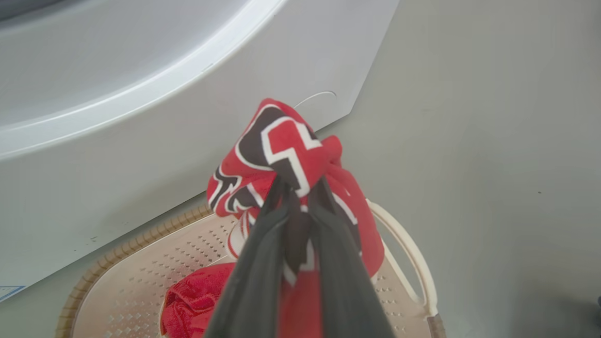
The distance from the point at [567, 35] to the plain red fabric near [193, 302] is 104.0 cm.
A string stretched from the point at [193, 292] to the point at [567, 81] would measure 87.4 cm.
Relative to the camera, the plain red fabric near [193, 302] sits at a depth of 28.7 cm.
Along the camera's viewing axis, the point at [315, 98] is 33.9 cm out.
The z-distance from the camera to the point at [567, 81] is 55.7 cm.
